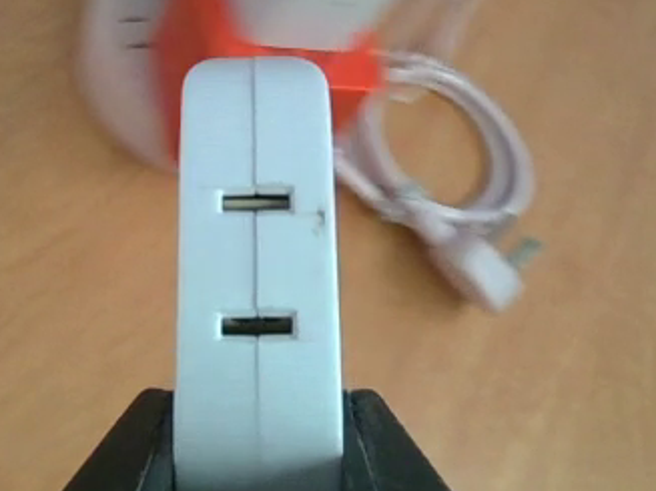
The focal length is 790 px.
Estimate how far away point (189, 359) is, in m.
0.076
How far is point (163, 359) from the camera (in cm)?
27.7
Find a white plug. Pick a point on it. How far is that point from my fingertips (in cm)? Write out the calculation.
Where the fingertips would meet: pixel (259, 432), depth ≈ 9.5 cm
White plug: pixel (257, 311), depth ≈ 7.8 cm
Forward = object depth - fingertip depth = 7.8 - 9.5 = -1.7 cm
Right of the fingertips ≈ 0.0 cm
Down from the fingertips ≈ -1.8 cm
Total distance = sqrt(forward^2 + right^2 + down^2) = sqrt((-1.7)^2 + 0.0^2 + (-1.8)^2) = 2.5 cm
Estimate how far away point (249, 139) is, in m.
0.084
